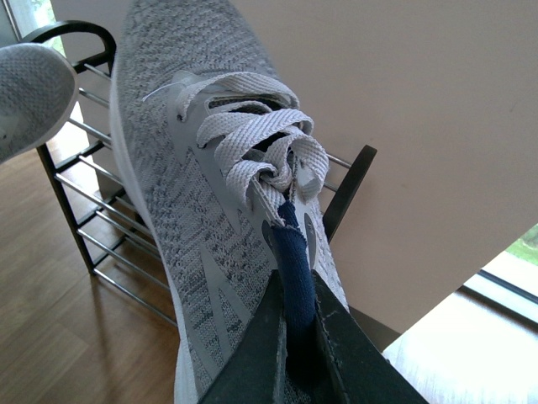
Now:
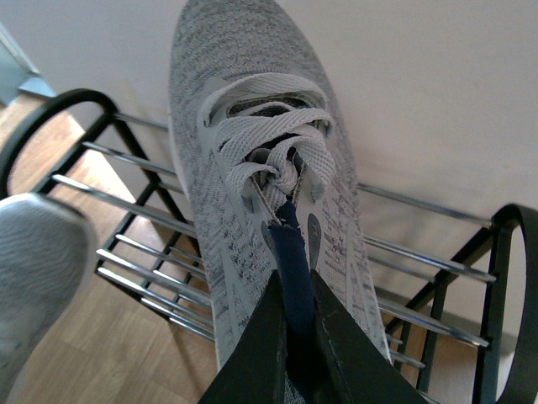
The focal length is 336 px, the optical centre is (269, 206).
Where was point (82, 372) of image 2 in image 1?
out of view
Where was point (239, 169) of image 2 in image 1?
moved
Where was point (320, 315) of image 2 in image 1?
on the gripper
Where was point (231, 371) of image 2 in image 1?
on the gripper
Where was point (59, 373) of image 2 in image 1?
out of view
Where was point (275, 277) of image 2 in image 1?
on the gripper
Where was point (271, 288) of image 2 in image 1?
on the gripper
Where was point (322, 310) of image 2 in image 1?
on the gripper
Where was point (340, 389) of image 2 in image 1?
on the gripper
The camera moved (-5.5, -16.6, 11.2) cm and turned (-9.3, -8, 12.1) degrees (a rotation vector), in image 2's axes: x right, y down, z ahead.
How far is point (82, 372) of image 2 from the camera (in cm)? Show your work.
In image 1: out of view, so can't triangulate
Estimated depth ≈ 74.5 cm
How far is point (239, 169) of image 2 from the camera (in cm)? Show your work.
In image 1: it moved, so can't triangulate
Estimated depth ≈ 9.9 cm
